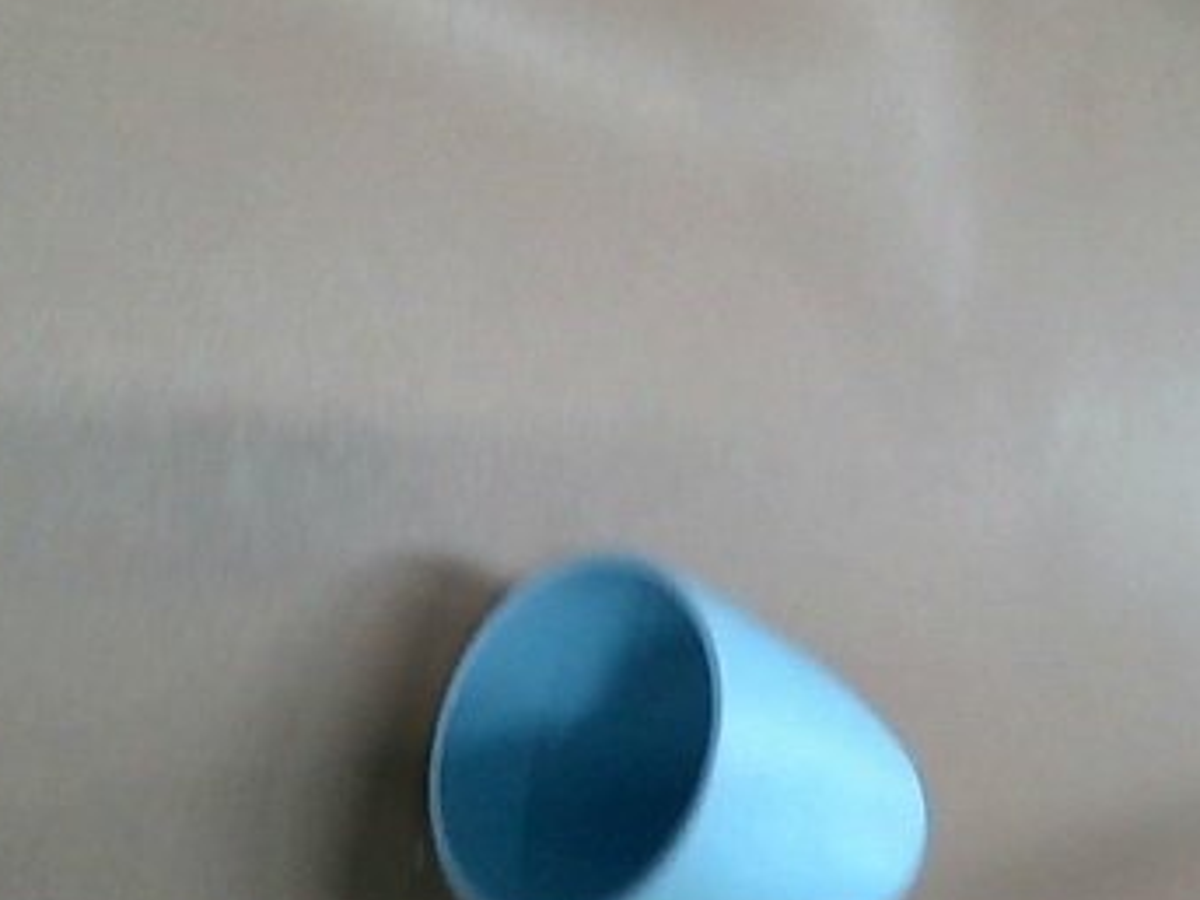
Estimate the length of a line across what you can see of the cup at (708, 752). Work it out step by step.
Actual size ≈ 10.3 cm
Edge pixels: (435, 752), (904, 752)
Apparent size = 904 - 435 = 469 px
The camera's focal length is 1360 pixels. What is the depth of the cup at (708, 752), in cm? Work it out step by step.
Depth = focal length * actual size / apparent size = 1360 * 10.3 / 469 = 29.9 cm
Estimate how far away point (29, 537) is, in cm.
23.9
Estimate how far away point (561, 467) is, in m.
0.322
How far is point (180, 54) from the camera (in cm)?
25.4
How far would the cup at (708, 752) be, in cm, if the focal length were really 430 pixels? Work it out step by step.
Depth = focal length * actual size / apparent size = 430 * 10.3 / 469 = 9.4 cm
